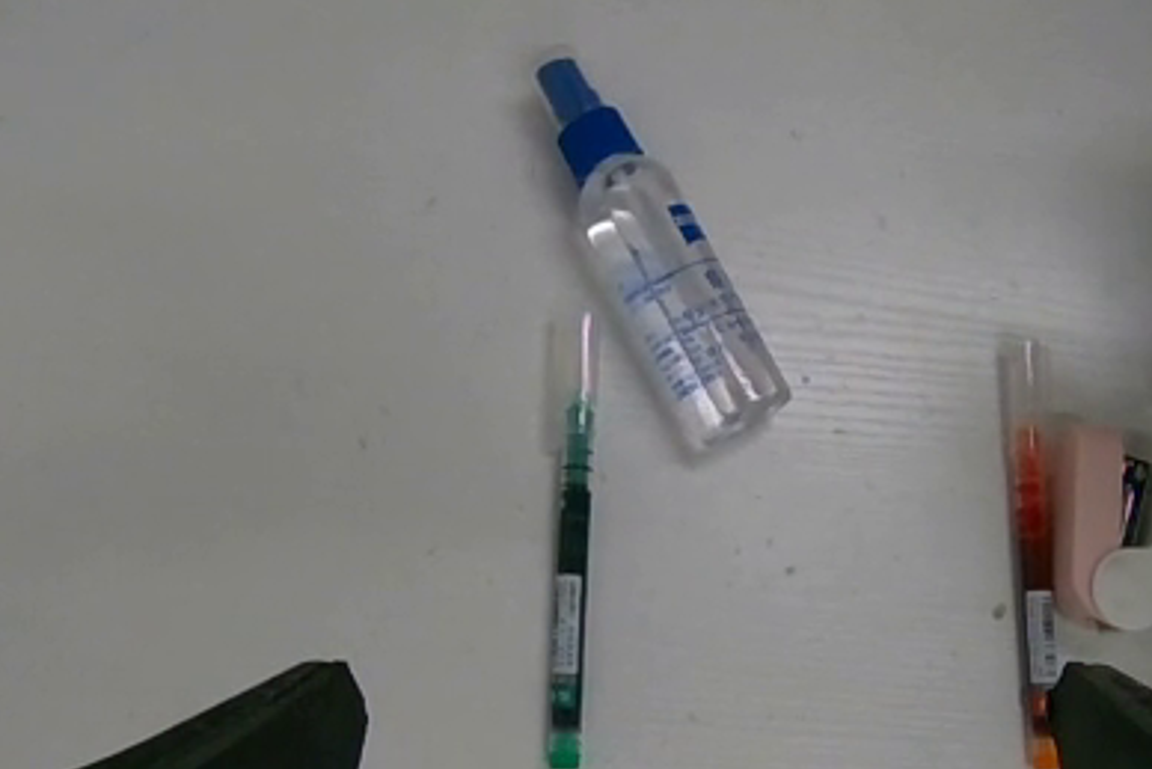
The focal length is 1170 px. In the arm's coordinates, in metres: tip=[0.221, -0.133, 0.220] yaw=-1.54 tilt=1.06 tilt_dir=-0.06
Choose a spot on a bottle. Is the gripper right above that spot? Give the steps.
Bottle: pixel (678, 313)
Spot straight below the gripper: (620, 724)
Error right in the image: about 0.014 m
Error up in the image: about 0.120 m
Image right, in the arm's axes = (cos(yaw), sin(yaw)) = (cos(-1.54), sin(-1.54)) = (0.031, -1.000)
Image up, in the arm's axes = (-sin(yaw), cos(yaw)) = (1.000, 0.031)
Move = error right * image right + error up * image up = 0.014 * (0.031, -1.000) + 0.120 * (1.000, 0.031) = (0.120, -0.010) m
Target = tip + move = (0.221, -0.133) + (0.120, -0.010) = (0.341, -0.143) m
Length of the move = sqrt(0.120^2 + (-0.010)^2) = 0.120 m
Lined up (within 0.02 m)? 0.120 >= 0.02, so no
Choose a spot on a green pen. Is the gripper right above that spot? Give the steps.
Green pen: pixel (580, 393)
Spot straight below the gripper: (620, 724)
Error right in the image: about -0.014 m
Error up in the image: about 0.101 m
Image right, in the arm's axes = (cos(yaw), sin(yaw)) = (cos(-1.54), sin(-1.54)) = (0.031, -1.000)
Image up, in the arm's axes = (-sin(yaw), cos(yaw)) = (1.000, 0.031)
Move = error right * image right + error up * image up = -0.014 * (0.031, -1.000) + 0.101 * (1.000, 0.031) = (0.101, 0.017) m
Target = tip + move = (0.221, -0.133) + (0.101, 0.017) = (0.322, -0.116) m
Length of the move = sqrt(0.101^2 + 0.017^2) = 0.102 m
Lined up (within 0.02 m)? 0.102 >= 0.02, so no
